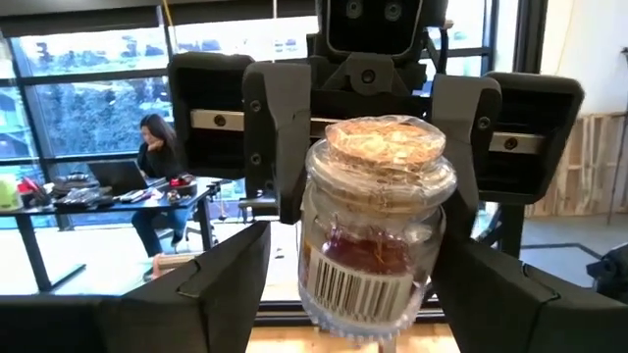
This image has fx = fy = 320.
pixel <489, 253> or pixel <373, 20> nearer to camera
[a] pixel <489, 253>
[b] pixel <373, 20>
Answer: [a] pixel <489, 253>
Is pixel <135, 58> in front of pixel <379, 197>, as seen from the camera?
[a] No
[b] Yes
Answer: [a] No
Can you tell how far pixel <352, 309> is from the camera?
[a] 9 centimeters
[b] 4 centimeters
[c] 6 centimeters
Answer: [a] 9 centimeters
